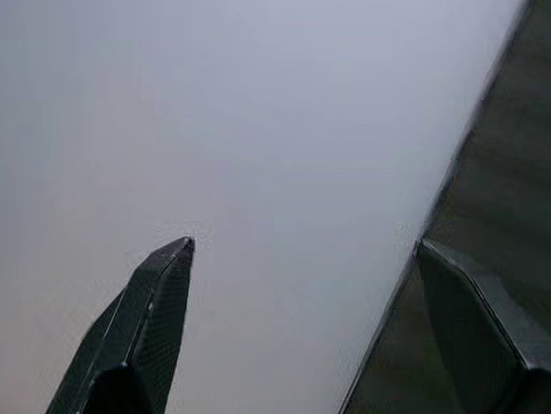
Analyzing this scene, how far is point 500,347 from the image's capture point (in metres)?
0.072

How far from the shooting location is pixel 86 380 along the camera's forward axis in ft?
0.211

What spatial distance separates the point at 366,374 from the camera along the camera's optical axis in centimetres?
74.7

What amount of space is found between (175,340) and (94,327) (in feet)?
0.072

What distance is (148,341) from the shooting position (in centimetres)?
7.5

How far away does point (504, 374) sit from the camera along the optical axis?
7.1 cm

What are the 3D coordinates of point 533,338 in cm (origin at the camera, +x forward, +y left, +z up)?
(7.1, -4.8, -2.4)

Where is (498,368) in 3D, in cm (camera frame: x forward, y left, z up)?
(7.3, -4.2, -3.1)

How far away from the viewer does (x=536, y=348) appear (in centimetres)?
6.9

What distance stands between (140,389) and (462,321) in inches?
2.72

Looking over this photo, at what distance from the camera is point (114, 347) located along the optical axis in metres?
0.069

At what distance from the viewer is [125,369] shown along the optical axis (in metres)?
0.067

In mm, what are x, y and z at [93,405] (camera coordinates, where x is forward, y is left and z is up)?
(63, 30, -32)

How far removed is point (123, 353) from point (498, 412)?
2.81 inches

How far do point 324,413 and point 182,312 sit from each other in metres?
0.792

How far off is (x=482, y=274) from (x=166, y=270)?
0.073 metres

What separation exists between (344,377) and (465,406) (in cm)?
75.0

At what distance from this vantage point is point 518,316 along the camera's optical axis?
76 millimetres
